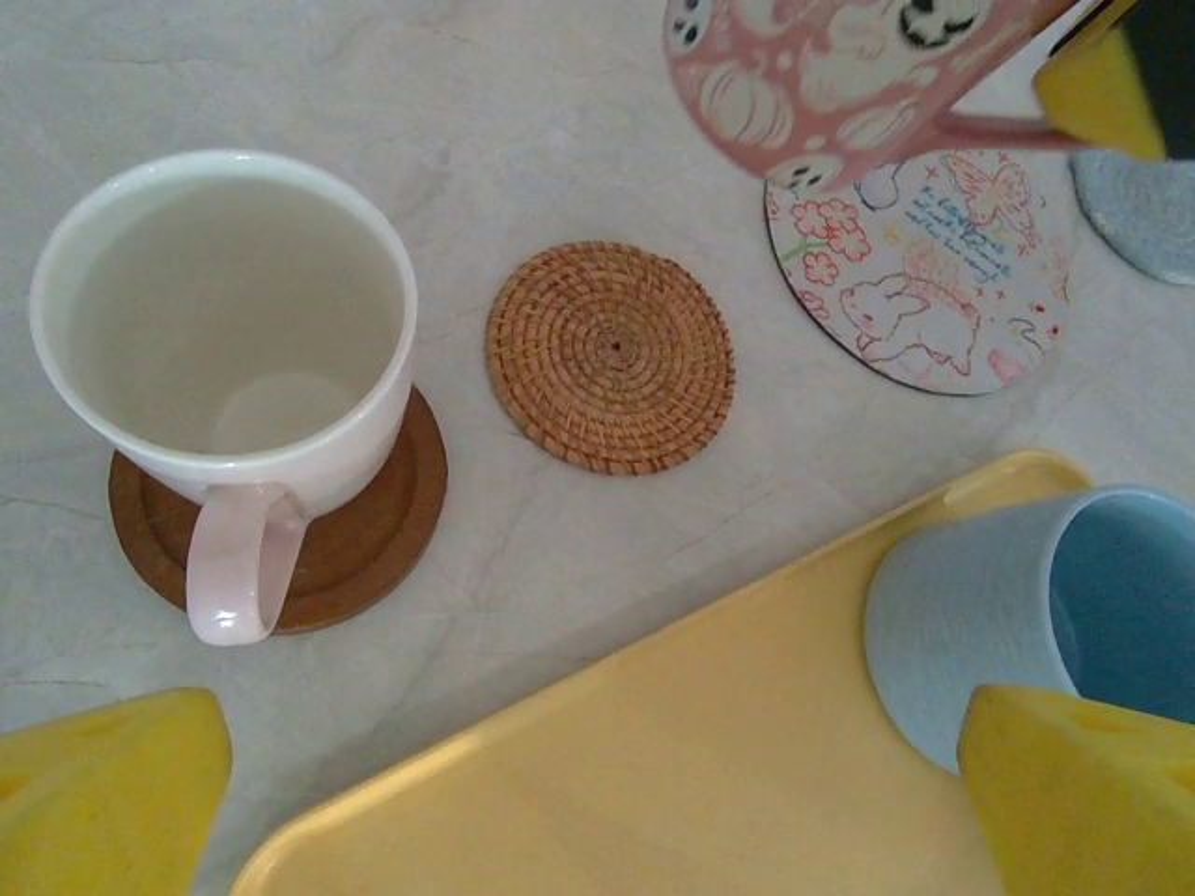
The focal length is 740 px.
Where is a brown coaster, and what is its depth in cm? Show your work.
Position in the image: (607, 344)
Endpoints: (488, 358), (732, 358)
Apparent size = 732 - 488 = 244 px
Physical size ≈ 10.6 cm
Distance = focal length · physical size / apparent size = 740 · 10.6 / 244 = 32.1 cm
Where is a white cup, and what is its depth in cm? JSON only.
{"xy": [221, 299], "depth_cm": 20.9}
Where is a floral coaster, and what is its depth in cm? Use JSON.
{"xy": [930, 266], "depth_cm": 36.8}
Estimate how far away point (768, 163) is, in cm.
21.5
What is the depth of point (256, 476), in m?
0.162
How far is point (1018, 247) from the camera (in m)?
0.387
